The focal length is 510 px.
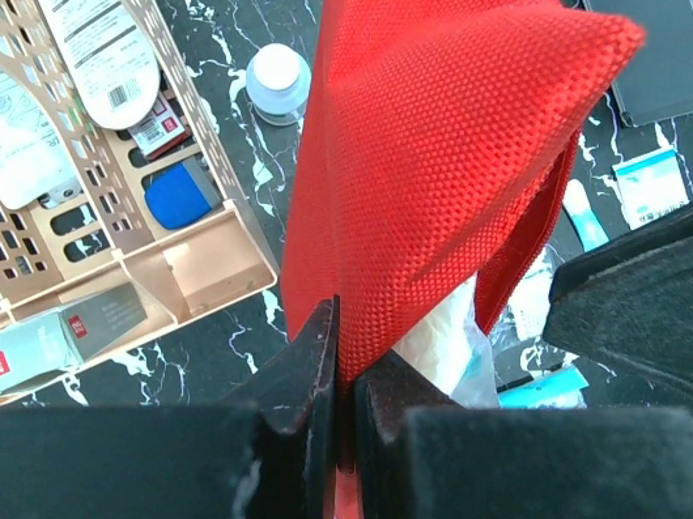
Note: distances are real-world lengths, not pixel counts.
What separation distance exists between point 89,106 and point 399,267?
368 millimetres

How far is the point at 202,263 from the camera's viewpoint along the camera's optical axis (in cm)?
42.5

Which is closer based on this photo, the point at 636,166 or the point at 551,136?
the point at 551,136

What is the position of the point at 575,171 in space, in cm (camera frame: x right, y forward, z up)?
(20.0, 44.0, 7.6)

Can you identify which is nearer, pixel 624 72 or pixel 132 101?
pixel 132 101

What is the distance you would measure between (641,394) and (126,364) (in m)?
0.458

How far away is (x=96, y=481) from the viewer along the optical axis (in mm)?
31

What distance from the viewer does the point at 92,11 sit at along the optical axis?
36.8 cm

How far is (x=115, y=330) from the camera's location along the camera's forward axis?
343 millimetres

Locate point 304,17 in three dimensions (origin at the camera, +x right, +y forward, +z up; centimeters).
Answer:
(-3.5, 41.1, 19.7)

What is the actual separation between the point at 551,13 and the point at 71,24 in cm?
40.5

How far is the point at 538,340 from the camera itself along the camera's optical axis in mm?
455

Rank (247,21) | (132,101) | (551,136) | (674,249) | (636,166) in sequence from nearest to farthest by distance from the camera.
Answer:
(551,136) → (674,249) → (132,101) → (247,21) → (636,166)

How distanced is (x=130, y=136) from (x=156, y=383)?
206 mm

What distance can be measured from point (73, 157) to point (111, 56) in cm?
8.9

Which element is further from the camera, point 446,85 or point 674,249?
point 674,249

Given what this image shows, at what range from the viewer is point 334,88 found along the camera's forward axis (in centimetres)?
10.7

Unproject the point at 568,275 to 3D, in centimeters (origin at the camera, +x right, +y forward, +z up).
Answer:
(6.1, 14.0, -0.4)

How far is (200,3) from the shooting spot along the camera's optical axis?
0.405 meters

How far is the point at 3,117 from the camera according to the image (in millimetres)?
372

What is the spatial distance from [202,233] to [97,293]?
4.02 inches

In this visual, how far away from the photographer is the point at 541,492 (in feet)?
0.099

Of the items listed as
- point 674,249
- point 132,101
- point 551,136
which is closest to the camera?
point 551,136
